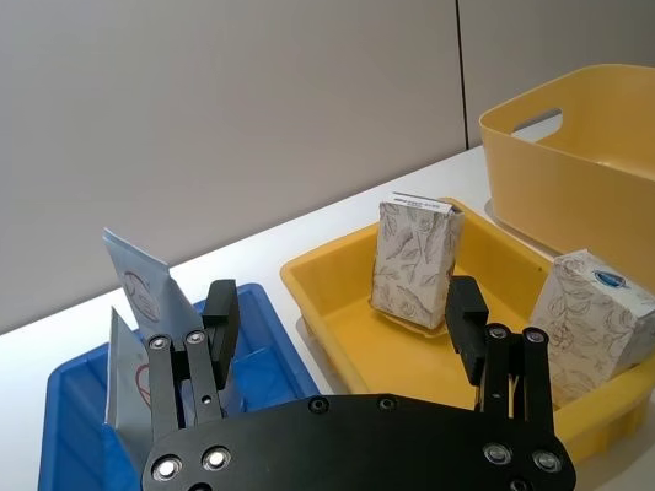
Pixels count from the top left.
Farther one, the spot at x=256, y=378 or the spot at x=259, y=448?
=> The spot at x=256, y=378.
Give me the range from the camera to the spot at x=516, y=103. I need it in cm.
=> About 51.8 centimetres.
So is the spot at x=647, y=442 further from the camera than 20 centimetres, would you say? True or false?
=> True.
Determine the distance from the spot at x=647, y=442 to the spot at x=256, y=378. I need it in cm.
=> About 29.0 centimetres.
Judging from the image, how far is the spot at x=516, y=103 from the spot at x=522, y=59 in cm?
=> About 23.3 centimetres.
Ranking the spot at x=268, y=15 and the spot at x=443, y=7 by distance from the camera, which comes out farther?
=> The spot at x=443, y=7.
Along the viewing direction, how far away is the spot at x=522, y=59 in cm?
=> About 70.0 centimetres.
